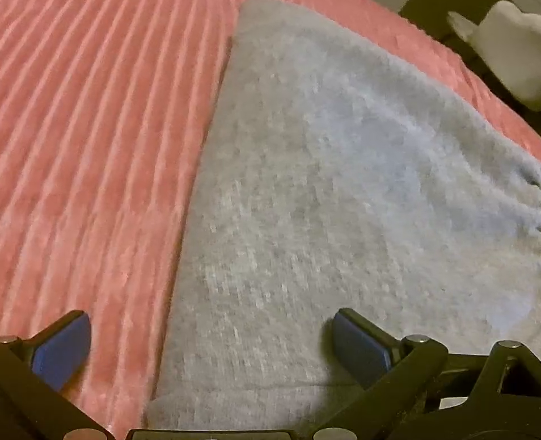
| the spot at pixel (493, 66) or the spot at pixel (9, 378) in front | the spot at pixel (9, 378) |
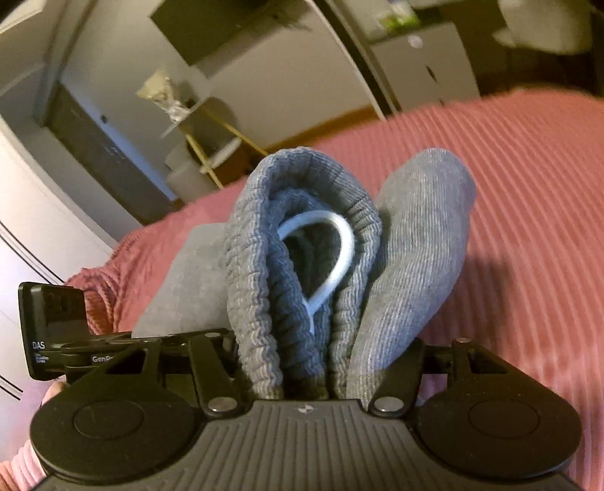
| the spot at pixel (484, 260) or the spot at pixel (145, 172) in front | the spot at pixel (484, 260) |
